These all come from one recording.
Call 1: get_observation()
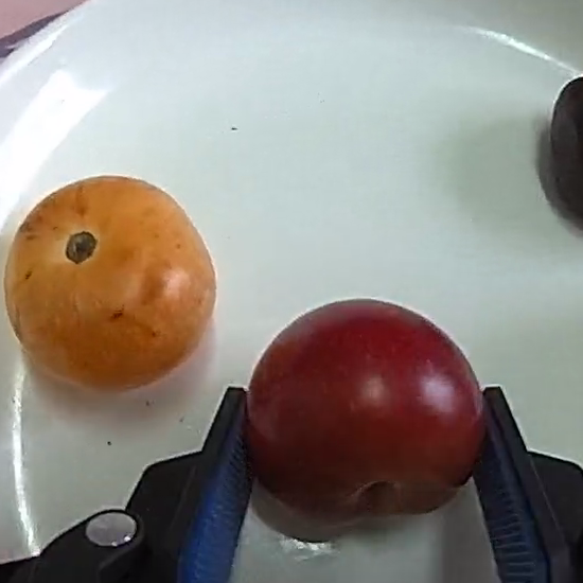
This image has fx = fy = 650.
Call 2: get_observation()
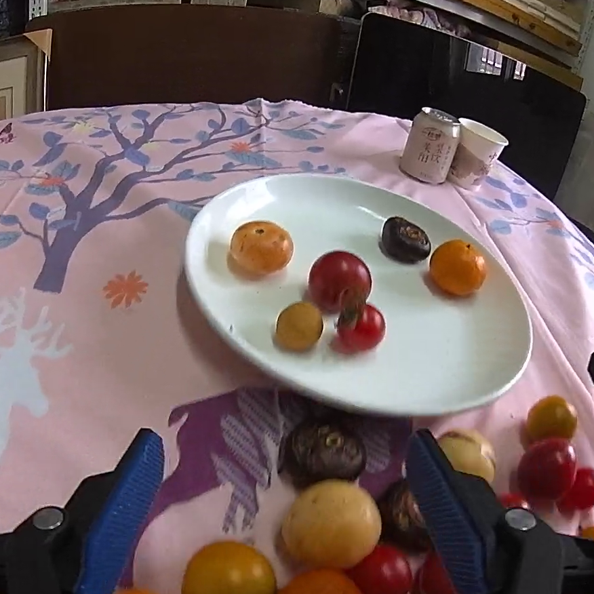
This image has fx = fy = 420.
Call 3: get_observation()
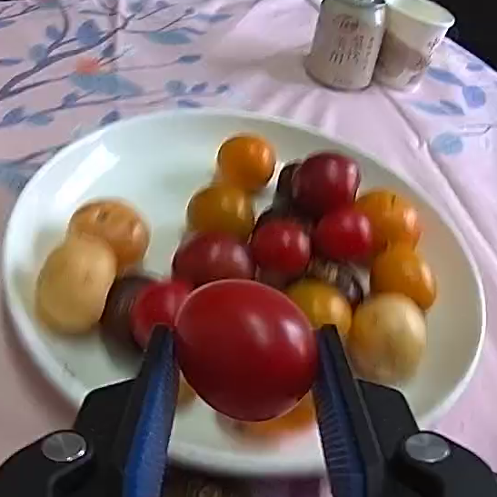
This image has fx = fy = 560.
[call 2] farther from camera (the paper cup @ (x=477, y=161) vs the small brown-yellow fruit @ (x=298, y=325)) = paper cup
